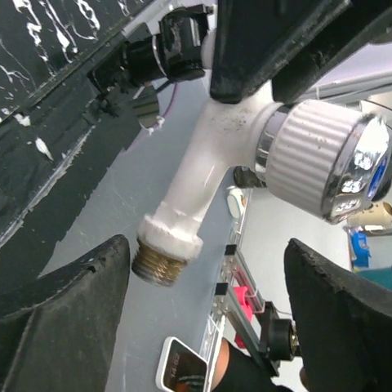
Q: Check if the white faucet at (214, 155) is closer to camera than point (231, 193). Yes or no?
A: yes
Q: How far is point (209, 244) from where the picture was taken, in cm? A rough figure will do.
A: 76 centimetres from the camera.
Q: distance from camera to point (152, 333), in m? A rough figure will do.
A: It's roughly 0.53 metres from the lens.
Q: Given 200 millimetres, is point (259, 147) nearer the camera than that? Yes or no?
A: yes
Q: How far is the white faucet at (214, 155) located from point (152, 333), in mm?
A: I get 464 millimetres.
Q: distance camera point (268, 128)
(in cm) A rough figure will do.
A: That's 12 centimetres.
